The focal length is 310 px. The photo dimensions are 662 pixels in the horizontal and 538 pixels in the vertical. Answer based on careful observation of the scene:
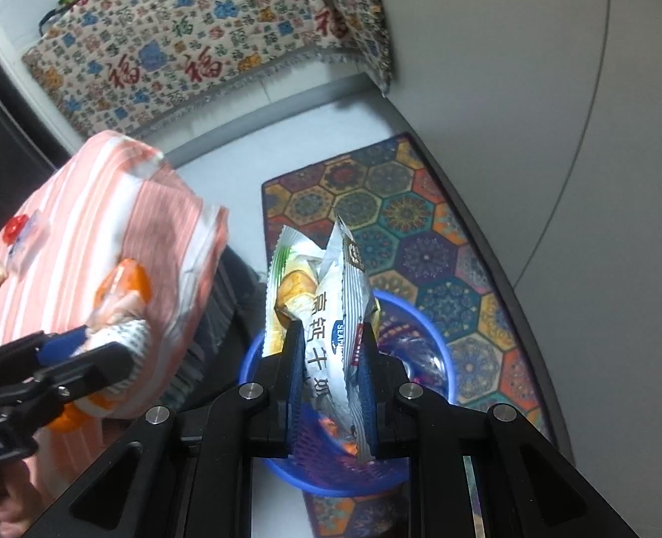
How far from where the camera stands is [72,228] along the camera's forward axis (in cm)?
24.7

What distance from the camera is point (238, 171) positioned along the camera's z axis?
0.976 metres

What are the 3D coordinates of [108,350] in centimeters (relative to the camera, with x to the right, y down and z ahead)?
(-9.0, 3.5, 9.9)

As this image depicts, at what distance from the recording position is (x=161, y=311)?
0.873ft

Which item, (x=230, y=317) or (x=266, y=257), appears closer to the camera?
(x=230, y=317)

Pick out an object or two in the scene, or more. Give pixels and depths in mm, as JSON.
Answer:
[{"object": "patterned fringed cloth", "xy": [210, 31], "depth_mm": 655}, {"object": "mat", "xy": [410, 232], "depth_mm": 689}]

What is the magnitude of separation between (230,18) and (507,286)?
3.253ft

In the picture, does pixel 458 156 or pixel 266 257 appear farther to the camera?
pixel 266 257

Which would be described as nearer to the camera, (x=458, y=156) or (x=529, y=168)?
(x=529, y=168)

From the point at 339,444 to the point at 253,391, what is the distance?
0.479 m

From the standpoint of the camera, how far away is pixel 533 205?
1.062ft

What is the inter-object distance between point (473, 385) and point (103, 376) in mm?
559

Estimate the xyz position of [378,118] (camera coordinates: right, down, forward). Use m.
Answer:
(0.160, -0.496, 0.931)

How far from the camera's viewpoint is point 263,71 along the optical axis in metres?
0.832

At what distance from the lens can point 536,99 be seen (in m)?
0.232

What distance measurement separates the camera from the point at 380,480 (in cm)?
26.7

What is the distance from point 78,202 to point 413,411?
0.404 metres

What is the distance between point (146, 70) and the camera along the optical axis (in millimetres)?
689
